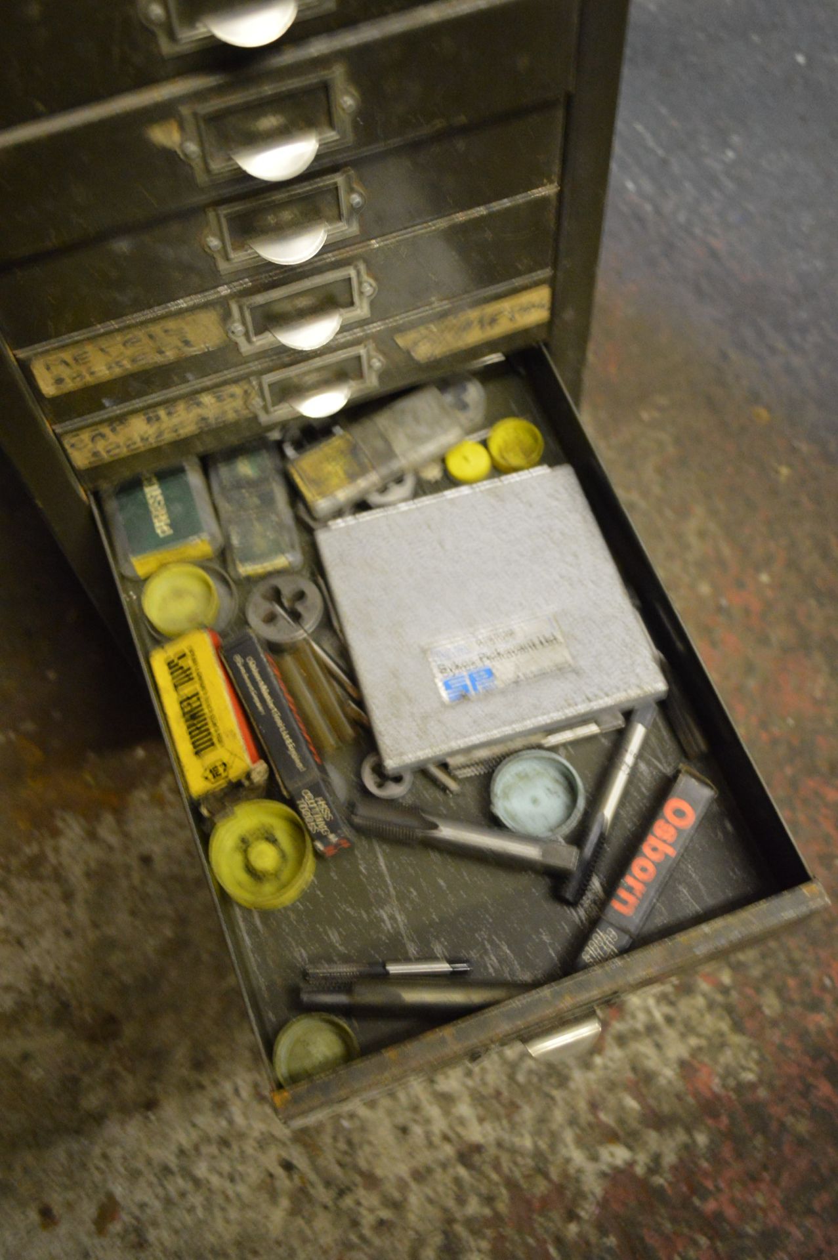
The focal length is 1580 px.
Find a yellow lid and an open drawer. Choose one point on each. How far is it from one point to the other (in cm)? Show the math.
Yellow lid: pixel (262, 854), depth ≈ 82.2 cm
Open drawer: pixel (520, 902), depth ≈ 83.0 cm
Difference in the image plane ≈ 13.7 cm
Depth difference = 83.0 - 82.2 = 0.8 cm
Total distance = √(difference in the image plane² + depth difference²) = √(13.7² + 0.8²) = 13.7 cm
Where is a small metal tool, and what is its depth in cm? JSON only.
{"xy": [460, 837], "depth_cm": 83.0}
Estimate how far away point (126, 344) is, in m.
0.808
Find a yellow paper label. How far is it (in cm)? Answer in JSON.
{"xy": [127, 350], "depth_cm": 81.2}
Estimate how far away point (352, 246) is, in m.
0.815
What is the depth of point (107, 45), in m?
0.680
